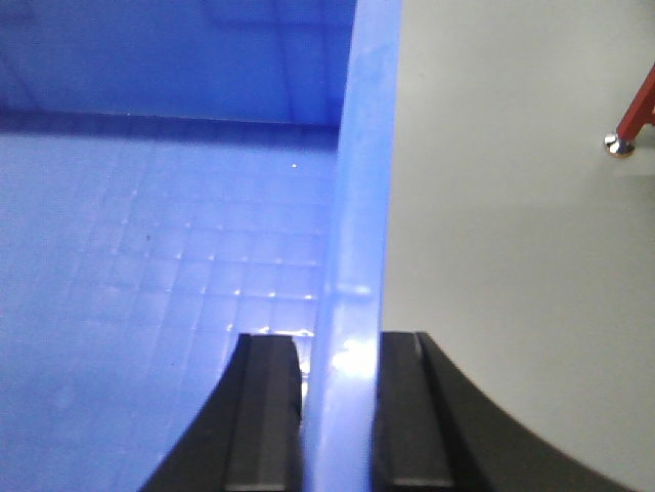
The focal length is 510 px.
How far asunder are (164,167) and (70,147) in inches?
2.79

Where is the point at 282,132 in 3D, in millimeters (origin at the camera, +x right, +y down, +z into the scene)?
(-29, -64, 339)

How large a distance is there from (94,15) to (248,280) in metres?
0.19

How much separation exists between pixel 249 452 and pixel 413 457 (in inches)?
0.99

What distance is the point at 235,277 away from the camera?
0.29 m

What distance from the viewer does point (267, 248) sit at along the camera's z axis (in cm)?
30.8

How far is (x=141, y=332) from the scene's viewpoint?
263 mm

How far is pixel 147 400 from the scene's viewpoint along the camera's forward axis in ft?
0.85

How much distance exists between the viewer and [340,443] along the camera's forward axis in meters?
0.10

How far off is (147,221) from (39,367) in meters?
0.10

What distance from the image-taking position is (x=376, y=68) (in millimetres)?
162

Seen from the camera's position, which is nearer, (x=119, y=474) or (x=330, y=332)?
(x=330, y=332)

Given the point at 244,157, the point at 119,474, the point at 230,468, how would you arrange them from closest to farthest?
1. the point at 230,468
2. the point at 119,474
3. the point at 244,157

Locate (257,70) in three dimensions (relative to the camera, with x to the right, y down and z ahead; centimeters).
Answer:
(-4.0, -9.4, 30.2)

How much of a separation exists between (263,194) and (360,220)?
0.20 m

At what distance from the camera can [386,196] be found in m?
0.13

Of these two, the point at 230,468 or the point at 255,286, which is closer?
the point at 230,468

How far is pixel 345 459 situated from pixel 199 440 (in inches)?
1.28

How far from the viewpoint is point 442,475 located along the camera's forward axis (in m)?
0.07

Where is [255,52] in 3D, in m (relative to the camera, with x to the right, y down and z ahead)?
(-0.041, -0.103, 0.298)

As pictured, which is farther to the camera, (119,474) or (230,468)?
(119,474)

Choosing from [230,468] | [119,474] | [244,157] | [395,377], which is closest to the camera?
[230,468]

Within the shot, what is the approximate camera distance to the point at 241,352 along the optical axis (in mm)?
103
